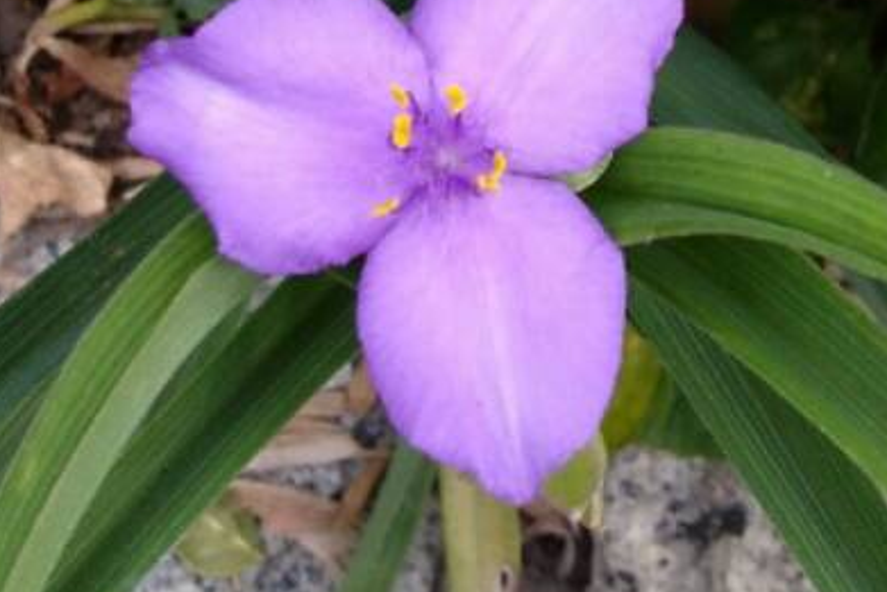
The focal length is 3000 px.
How far does the camera sit from the purple flower? Give it in millimeters. Reply in plain English.
The depth is 264 millimetres.
Tell me if the purple petal @ [495, 330] is wider than 50 millimetres. Yes or no?
No
Find the depth of the flower center. Give it in millimeters. Reply in plain English.
The flower center sits about 264 millimetres away.
How wide is the flower center from the gripper's point of view? Give it in millimeters. Reply in plain English.
Maybe 13 millimetres.
